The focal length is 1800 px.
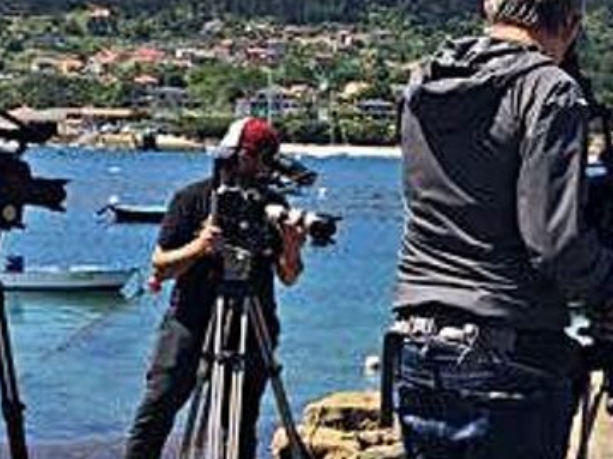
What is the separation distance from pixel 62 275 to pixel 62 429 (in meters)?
15.2

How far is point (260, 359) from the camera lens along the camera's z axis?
6.60m

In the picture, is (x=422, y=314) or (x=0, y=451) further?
(x=0, y=451)

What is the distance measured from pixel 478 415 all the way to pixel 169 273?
3.07 meters

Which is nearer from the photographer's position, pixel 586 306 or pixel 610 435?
pixel 586 306

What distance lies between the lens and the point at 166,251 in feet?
22.1

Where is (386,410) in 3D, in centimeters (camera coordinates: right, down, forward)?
(19, 44, 435)

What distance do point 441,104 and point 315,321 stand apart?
27.8 metres

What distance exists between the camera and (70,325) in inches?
1191

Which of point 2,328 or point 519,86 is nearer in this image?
point 519,86

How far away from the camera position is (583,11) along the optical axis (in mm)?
3913

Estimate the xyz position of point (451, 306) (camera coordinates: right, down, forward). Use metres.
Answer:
(0.31, 0.16, 3.80)

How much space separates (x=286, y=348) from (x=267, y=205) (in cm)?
2085

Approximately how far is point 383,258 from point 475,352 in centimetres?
4554

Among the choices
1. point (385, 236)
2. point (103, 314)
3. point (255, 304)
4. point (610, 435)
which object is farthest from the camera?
point (385, 236)

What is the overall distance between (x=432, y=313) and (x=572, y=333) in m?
0.33

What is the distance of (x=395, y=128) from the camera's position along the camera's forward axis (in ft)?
13.8

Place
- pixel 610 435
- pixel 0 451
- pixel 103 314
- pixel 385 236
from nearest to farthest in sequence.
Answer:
pixel 610 435 < pixel 0 451 < pixel 103 314 < pixel 385 236

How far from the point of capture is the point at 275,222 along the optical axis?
650 centimetres

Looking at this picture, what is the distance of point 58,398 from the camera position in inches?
831

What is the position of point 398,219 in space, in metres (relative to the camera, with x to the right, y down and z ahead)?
(3.53, -0.39, 69.21)

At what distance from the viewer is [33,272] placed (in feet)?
110

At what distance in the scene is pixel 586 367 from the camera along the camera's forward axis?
412cm
